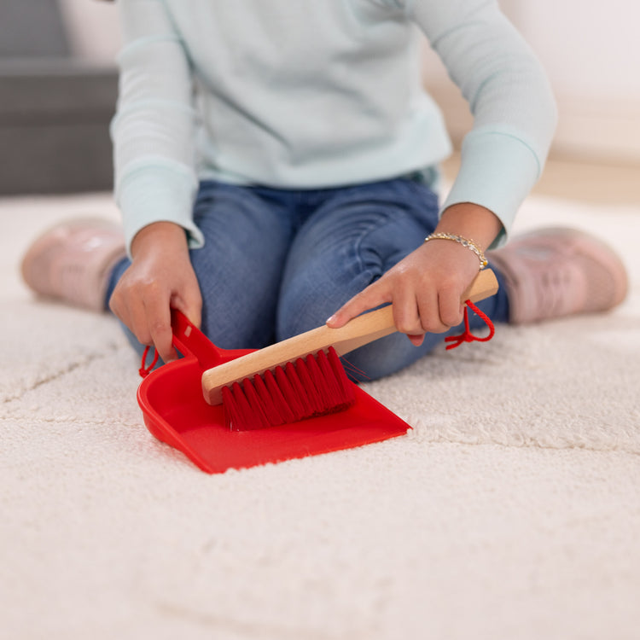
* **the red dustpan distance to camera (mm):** 674
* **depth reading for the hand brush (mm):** 692
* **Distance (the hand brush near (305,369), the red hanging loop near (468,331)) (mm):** 127
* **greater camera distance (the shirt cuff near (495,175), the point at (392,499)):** shirt cuff near (495,175)
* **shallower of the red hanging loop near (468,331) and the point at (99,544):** point at (99,544)
